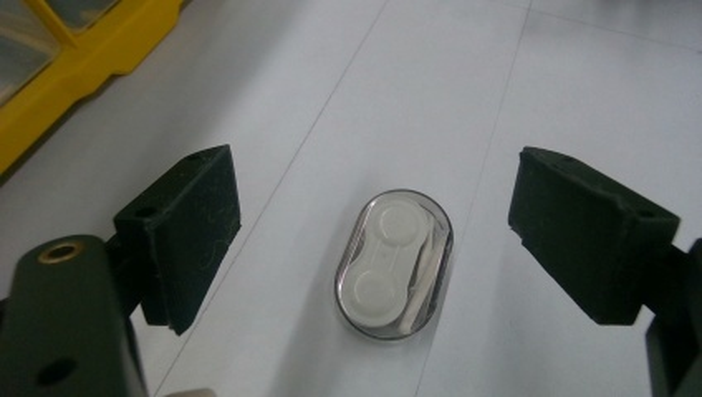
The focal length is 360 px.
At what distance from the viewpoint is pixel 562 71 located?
0.716 feet

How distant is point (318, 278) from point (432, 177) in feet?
0.251

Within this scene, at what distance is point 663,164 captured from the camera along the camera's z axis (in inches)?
7.38

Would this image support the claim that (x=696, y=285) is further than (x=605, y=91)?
No

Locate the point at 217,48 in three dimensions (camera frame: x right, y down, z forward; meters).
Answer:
(-0.084, -0.094, 0.225)

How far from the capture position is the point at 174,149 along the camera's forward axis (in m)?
0.190

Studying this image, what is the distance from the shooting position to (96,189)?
179 millimetres

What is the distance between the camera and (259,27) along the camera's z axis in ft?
0.770

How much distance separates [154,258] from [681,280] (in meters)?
0.100

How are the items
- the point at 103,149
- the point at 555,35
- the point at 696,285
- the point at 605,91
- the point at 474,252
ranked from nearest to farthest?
the point at 696,285, the point at 474,252, the point at 103,149, the point at 605,91, the point at 555,35

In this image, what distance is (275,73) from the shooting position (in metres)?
0.216

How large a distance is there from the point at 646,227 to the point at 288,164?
15.0 centimetres

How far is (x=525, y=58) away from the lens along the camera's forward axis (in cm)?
22.3

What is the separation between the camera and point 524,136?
196mm

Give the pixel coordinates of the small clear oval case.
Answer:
(394, 263)

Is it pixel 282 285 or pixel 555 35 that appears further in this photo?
pixel 555 35

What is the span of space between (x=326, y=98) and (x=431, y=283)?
121mm

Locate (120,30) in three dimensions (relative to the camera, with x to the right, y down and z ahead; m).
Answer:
(-0.129, -0.094, 0.200)
